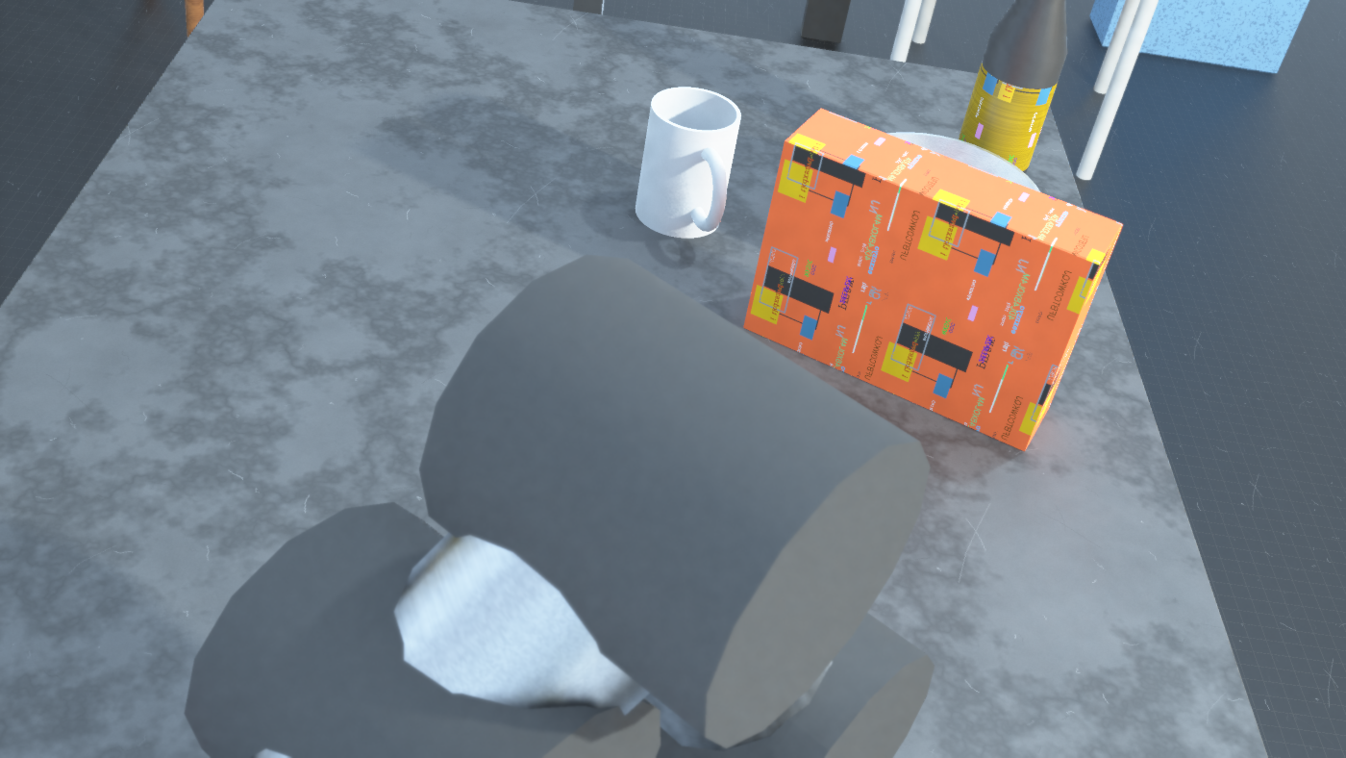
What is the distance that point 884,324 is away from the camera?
3.098 ft

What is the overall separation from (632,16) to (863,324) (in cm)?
204.5

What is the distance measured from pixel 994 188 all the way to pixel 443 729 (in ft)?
2.003

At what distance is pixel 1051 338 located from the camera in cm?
89.0

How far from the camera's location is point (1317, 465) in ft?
6.760

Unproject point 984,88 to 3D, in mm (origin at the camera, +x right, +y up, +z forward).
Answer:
(241, 224, 1117)

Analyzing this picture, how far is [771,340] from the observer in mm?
996

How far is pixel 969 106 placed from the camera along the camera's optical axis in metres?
1.143

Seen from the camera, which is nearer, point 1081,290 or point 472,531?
point 472,531

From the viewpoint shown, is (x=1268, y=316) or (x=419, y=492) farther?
(x=1268, y=316)

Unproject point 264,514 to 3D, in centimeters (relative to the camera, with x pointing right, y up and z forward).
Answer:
(-22.6, -7.5, 80.3)

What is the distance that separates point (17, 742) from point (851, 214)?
1.815 feet

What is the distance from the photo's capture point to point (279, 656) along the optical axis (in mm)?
414

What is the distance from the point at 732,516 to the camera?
1.160 ft

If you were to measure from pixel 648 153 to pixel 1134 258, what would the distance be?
62.39 inches

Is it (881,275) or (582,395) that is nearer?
(582,395)

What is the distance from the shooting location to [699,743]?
502 mm
